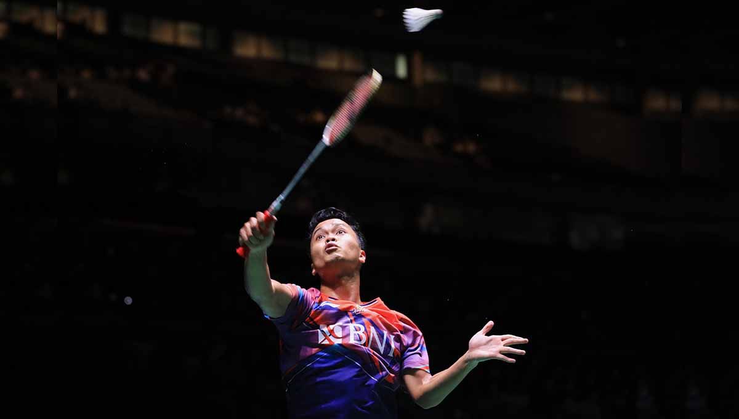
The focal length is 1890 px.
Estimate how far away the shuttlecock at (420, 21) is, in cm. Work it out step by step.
Opposite edges: (402, 12), (442, 12)
Actual span ≈ 21.1 cm
Span in the image = 442 - 402 = 40 px
Distance = focal length * actual span / span in the image = 1890 * 21.1 / 40 = 997.0 cm
